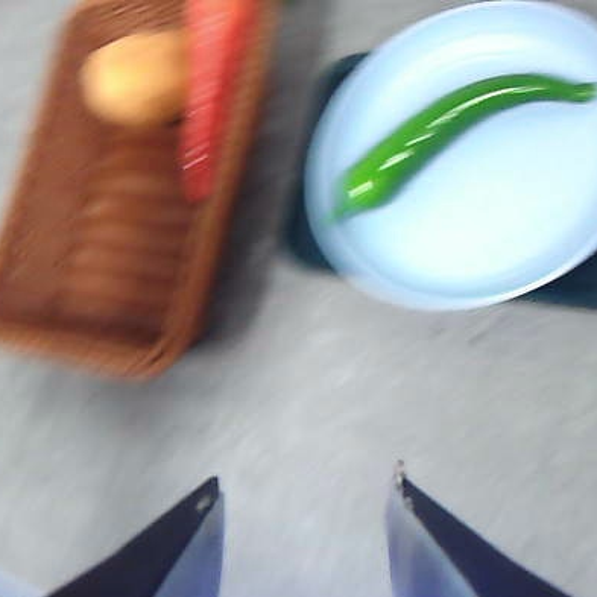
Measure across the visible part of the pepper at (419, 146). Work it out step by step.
Actual size ≈ 14.1 cm
Endpoints: (341, 186), (558, 77)
Apparent size = √((558 − 341)² + (186 − 77)²) = 243 px
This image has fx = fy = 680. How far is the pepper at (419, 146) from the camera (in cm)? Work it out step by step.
Distance = focal length × actual size / apparent size = 680 × 14.1 / 243 = 39.5 cm
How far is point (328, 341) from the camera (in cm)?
45.6
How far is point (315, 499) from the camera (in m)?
0.44
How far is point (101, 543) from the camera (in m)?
0.50
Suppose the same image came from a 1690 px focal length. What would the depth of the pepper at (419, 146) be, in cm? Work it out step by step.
Distance = focal length × actual size / apparent size = 1690 × 14.1 / 243 = 98.1 cm
